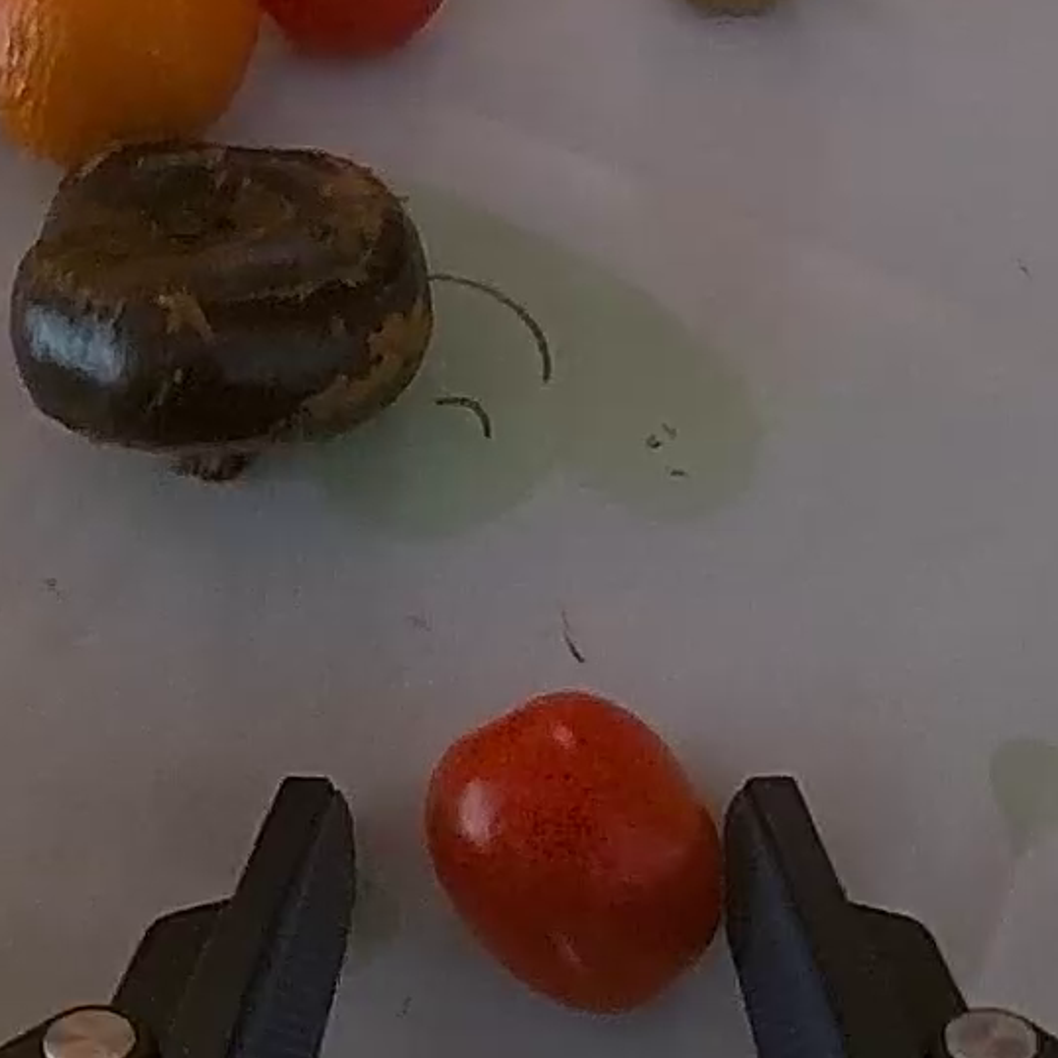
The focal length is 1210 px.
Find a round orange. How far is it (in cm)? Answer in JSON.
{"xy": [118, 34], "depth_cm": 13.4}
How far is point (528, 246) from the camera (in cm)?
15.2
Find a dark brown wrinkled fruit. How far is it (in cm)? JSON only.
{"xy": [205, 299], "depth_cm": 11.5}
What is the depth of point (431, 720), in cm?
13.0
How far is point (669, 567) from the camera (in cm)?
13.6
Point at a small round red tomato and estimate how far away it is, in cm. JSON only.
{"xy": [577, 850], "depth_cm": 10.5}
